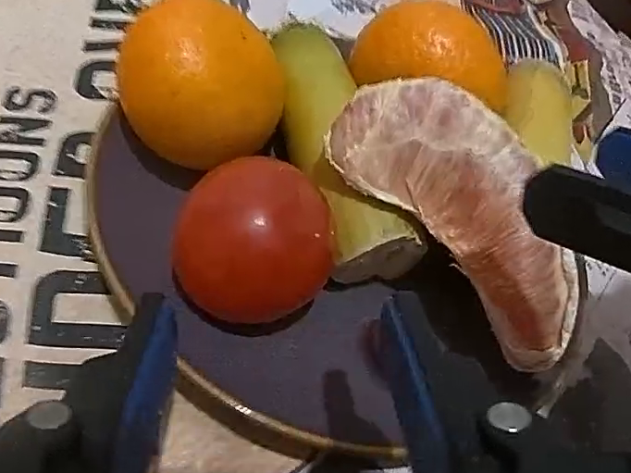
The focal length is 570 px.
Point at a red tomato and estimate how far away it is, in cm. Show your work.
Pixel: (252, 237)
Opposite edges: (253, 156), (253, 323)
Span in pixels = 323 - 156 = 167 px
True span ≈ 4.7 cm
Distance from the camera = focal length × true span / span in pixels = 570 × 4.7 / 167 = 16.0 cm
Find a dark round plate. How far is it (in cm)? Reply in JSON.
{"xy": [303, 387], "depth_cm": 15.8}
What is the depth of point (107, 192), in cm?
17.6
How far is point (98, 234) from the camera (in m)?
0.162
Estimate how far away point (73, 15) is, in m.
0.261
